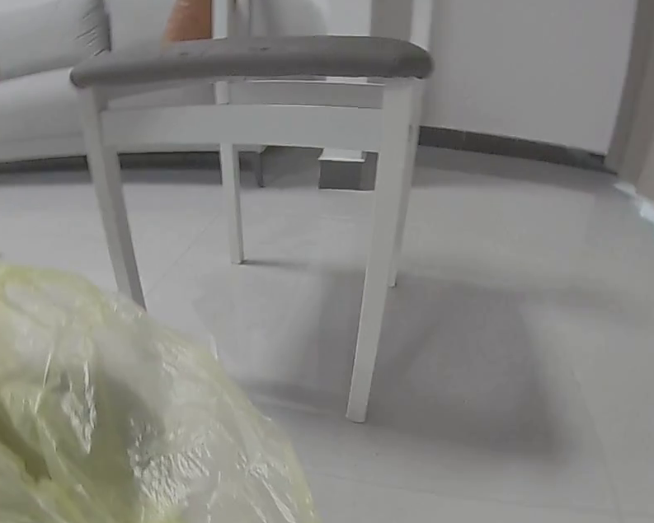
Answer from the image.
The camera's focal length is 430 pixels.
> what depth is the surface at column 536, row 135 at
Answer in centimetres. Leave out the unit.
197.1
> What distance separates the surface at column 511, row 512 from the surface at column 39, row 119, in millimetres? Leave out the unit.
1767
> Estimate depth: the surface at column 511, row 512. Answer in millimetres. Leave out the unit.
437
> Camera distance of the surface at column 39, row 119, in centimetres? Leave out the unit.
134.3
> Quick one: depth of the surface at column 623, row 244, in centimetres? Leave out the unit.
119.4
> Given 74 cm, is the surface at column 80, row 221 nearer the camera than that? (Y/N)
N
